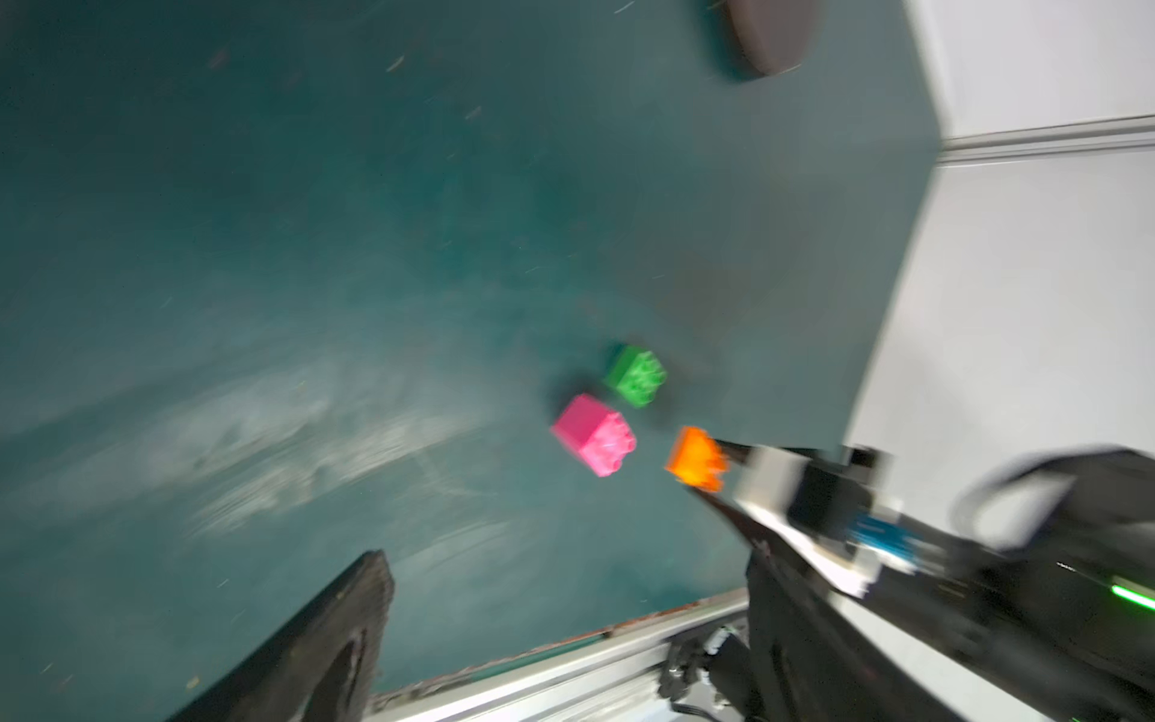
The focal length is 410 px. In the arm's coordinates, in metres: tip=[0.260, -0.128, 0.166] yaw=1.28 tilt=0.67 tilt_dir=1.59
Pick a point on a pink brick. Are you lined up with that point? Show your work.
Pink brick: pixel (591, 429)
Where the gripper would land if lowered straight down: (394, 380)
Offset right in the image ≈ 0.106 m
Offset up in the image ≈ -0.045 m
Image right, in the arm's axes = (cos(yaw), sin(yaw)) = (cos(1.28), sin(1.28)) = (0.287, 0.958)
Image up, in the arm's axes = (-sin(yaw), cos(yaw)) = (-0.958, 0.287)
Move = offset right * image right + offset up * image up = 0.106 * (0.287, 0.958) + (-0.045) * (-0.958, 0.287) = (0.074, 0.089) m
Target = tip + move = (0.260, -0.128) + (0.074, 0.089) = (0.334, -0.039) m
Length of the move = sqrt(0.074^2 + 0.089^2) = 0.116 m
Lined up (within 0.02 m)? 0.116 >= 0.02, so no
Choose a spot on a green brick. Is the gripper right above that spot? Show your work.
Green brick: pixel (635, 377)
Where the gripper would land if lowered straight down: (394, 380)
Offset right in the image ≈ 0.161 m
Offset up in the image ≈ -0.028 m
Image right, in the arm's axes = (cos(yaw), sin(yaw)) = (cos(1.28), sin(1.28)) = (0.287, 0.958)
Image up, in the arm's axes = (-sin(yaw), cos(yaw)) = (-0.958, 0.287)
Move = offset right * image right + offset up * image up = 0.161 * (0.287, 0.958) + (-0.028) * (-0.958, 0.287) = (0.073, 0.146) m
Target = tip + move = (0.260, -0.128) + (0.073, 0.146) = (0.333, 0.018) m
Length of the move = sqrt(0.073^2 + 0.146^2) = 0.163 m
Lined up (within 0.02 m)? 0.163 >= 0.02, so no
